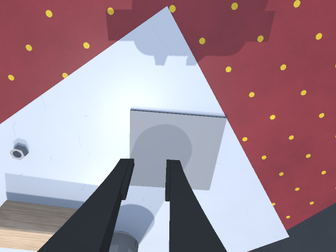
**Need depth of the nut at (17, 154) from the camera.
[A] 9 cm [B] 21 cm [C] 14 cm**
[B]

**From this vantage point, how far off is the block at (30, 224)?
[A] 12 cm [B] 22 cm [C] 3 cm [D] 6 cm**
[B]

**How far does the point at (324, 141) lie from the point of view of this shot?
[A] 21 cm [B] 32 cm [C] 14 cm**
[A]

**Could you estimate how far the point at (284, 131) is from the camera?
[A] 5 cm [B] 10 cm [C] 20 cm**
[C]

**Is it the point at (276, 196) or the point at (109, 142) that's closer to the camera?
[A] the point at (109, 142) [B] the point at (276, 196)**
[A]

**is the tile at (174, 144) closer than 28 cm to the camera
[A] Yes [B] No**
[A]

